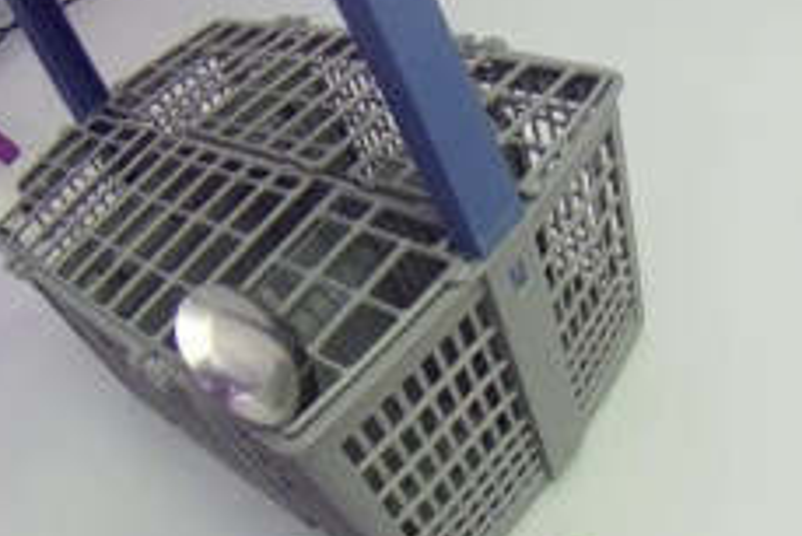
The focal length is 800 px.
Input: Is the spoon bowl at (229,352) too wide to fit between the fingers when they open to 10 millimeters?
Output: yes
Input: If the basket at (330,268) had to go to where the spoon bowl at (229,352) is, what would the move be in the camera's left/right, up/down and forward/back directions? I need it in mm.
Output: left by 17 millimeters, down by 23 millimeters, back by 37 millimeters
